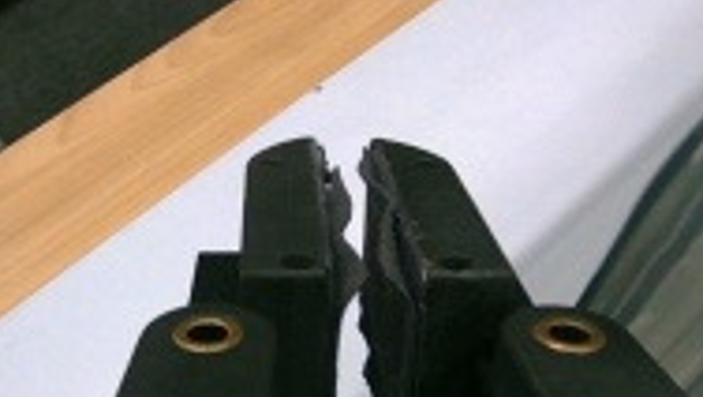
Compute the depth of the spot at (484, 350) in camera coordinates. Report lengths in millimetres. Just the number.
Answer: 86
Compute the depth of the spot at (315, 204) in camera coordinates. Report lengths in millimetres. Just the number.
Answer: 99
Compute the depth of the spot at (151, 335) in camera coordinates. Report lengths in millimetres. Just the number.
Answer: 76
Compute the depth of the spot at (140, 88) in camera coordinates. Report lengths in millimetres. Just the number.
Answer: 366
Compute the depth of the spot at (129, 73) in camera coordinates. Report lengths in millimetres. Just the number.
Answer: 373
Compute the depth of the spot at (286, 9) in camera coordinates. Report lengths in millimetres. Just the number.
Answer: 394
Camera-to-spot at (140, 234) range in millimetres? Just the number.
Answer: 280
